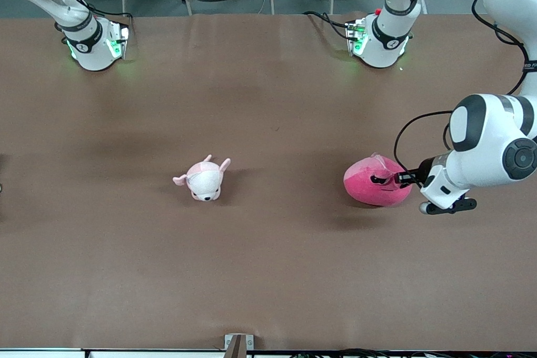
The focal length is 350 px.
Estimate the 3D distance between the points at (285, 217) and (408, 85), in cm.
67.3
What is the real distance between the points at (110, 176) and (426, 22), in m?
1.316
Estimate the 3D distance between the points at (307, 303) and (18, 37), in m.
1.439
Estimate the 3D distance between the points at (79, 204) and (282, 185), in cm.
65.8
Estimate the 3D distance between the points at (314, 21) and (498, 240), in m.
0.982
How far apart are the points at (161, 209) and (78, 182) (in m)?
0.297
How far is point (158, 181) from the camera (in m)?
1.139
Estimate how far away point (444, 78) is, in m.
1.261
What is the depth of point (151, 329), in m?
0.978
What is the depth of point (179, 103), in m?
1.237
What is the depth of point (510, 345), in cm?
94.3
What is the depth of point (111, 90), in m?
1.266
